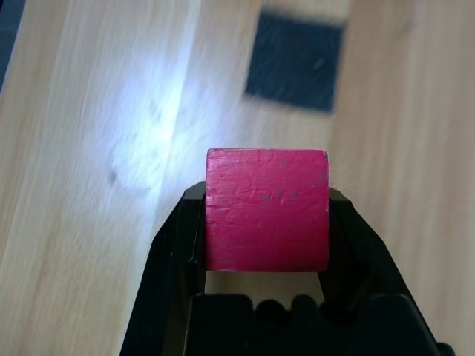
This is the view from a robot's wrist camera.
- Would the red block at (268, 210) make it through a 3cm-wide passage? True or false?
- False
